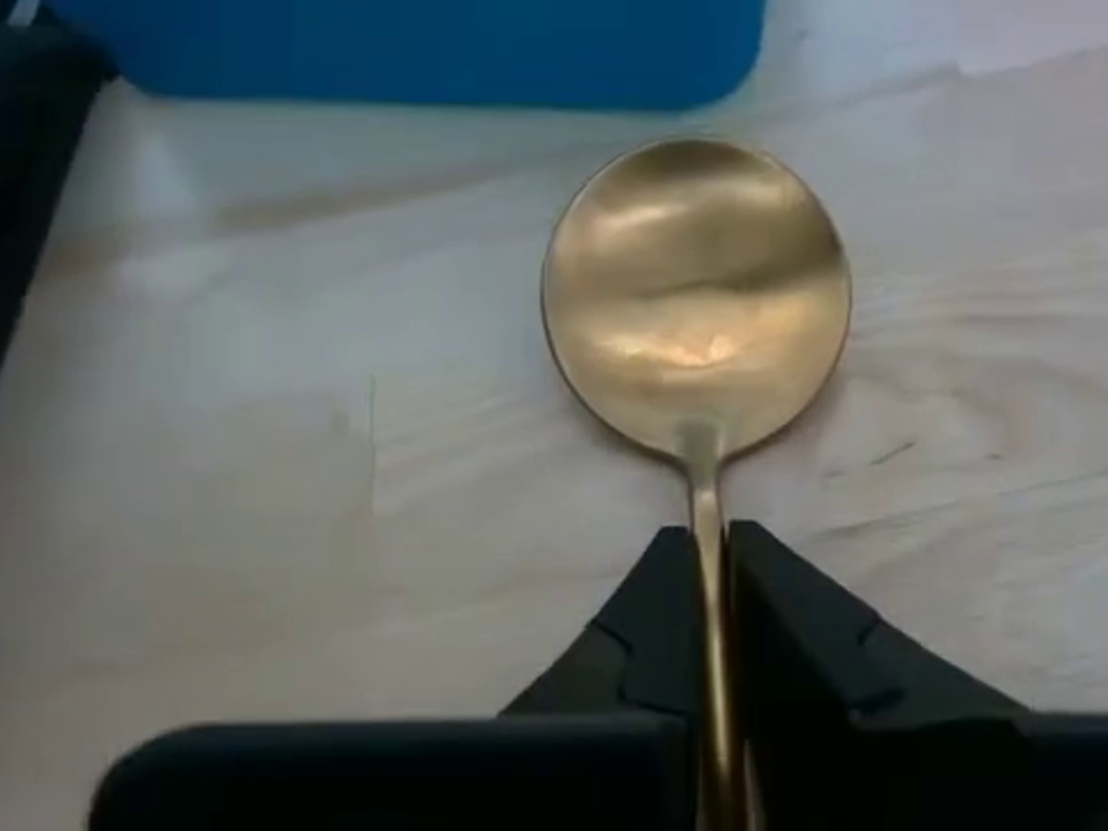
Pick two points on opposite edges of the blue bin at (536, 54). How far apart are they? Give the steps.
Real size ≈ 13.3 cm
Opposite edges: (111, 54), (755, 54)
Size in the image = 755 - 111 = 644 px
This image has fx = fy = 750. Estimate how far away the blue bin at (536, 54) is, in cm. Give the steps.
Distance from the camera = focal length · real size / size in the image = 750 · 13.3 / 644 = 15.5 cm
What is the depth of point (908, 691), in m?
0.060
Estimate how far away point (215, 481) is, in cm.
12.1
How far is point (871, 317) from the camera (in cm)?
12.1
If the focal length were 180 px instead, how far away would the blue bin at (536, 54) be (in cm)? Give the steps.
Distance from the camera = focal length · real size / size in the image = 180 · 13.3 / 644 = 3.7 cm
